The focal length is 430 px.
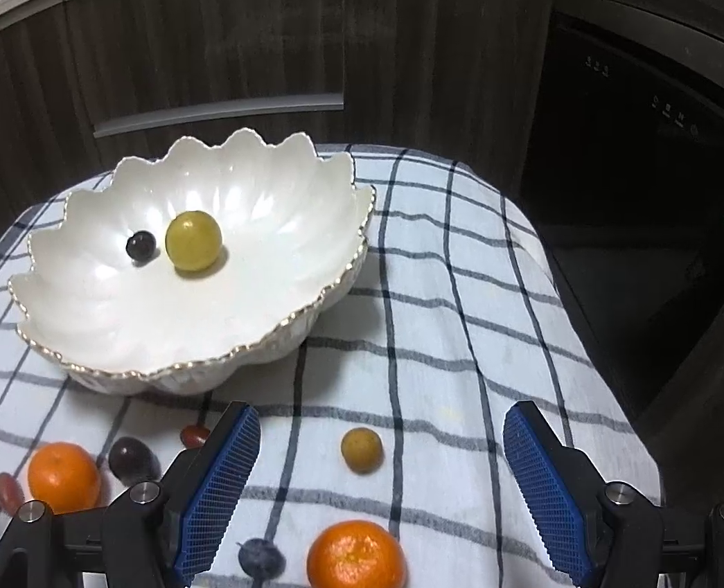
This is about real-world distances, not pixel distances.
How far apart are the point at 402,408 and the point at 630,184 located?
1.616ft

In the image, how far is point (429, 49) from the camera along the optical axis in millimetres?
726

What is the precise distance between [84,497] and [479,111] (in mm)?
906

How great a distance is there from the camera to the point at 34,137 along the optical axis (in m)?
0.760

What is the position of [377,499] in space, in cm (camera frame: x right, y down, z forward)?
(0.7, 10.5, 20.2)

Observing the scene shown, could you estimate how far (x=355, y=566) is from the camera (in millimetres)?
149

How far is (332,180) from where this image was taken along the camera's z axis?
33.7 centimetres

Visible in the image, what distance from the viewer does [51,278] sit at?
0.901 ft

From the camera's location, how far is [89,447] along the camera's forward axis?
219 mm

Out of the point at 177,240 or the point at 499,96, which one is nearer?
the point at 177,240

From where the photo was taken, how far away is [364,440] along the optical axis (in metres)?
0.208

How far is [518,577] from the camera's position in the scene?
0.153 m

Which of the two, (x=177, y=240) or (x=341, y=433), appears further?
(x=177, y=240)

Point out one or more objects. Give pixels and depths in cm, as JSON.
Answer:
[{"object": "white scalloped bowl", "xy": [99, 311], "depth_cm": 29.3}, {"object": "yellow-green fruit", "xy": [194, 241], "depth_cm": 30.6}, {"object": "blueberry", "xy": [261, 556], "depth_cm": 16.8}]

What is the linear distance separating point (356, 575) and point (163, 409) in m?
0.162

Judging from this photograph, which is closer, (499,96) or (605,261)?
(605,261)

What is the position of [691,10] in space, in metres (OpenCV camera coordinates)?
(0.367, -0.322, 0.290)

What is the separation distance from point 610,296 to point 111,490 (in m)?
0.672
